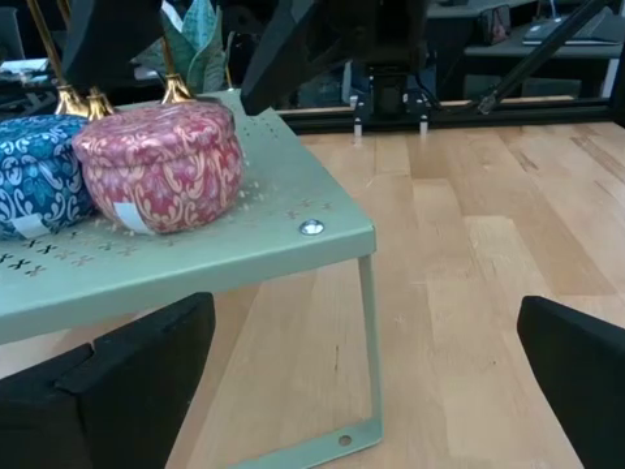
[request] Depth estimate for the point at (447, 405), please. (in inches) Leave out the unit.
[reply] 9.8
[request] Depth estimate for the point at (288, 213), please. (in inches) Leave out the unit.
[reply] 7.1
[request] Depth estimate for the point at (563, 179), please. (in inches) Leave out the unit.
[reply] 20.0
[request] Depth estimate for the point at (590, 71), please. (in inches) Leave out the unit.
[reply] 36.4
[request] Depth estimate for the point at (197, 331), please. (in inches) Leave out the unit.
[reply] 3.8
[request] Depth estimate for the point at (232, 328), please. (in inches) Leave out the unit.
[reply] 13.0
